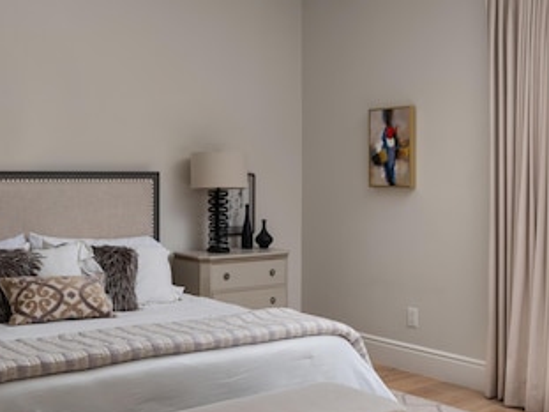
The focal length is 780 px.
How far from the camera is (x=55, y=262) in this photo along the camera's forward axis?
3.98 meters

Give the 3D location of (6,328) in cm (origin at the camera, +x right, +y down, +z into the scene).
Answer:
(-123, 56, 351)

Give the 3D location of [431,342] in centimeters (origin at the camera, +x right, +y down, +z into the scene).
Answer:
(98, 85, 497)

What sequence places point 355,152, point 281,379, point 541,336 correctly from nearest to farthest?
1. point 281,379
2. point 541,336
3. point 355,152

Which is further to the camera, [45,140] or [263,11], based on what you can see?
[263,11]

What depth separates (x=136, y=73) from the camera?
5.00 meters

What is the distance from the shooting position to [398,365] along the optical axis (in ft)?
17.0

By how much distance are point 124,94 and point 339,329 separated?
229 cm

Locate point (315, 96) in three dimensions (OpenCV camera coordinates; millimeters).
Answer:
(291, -797, 5758)

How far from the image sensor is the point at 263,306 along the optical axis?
5.12m

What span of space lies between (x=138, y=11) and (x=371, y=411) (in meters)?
3.24

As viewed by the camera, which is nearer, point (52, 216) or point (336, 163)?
point (52, 216)

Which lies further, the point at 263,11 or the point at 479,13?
the point at 263,11

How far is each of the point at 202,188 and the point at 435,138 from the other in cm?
152

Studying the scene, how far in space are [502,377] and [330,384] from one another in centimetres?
181

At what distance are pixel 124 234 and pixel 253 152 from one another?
3.96 feet

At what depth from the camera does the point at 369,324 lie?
211 inches

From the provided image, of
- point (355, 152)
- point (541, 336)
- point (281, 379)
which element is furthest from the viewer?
point (355, 152)

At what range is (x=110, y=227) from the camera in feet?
15.8

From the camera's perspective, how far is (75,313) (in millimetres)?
3705

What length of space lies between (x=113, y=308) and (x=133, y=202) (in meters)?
1.06

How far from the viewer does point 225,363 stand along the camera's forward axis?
303cm

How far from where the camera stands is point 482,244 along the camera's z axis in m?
4.66
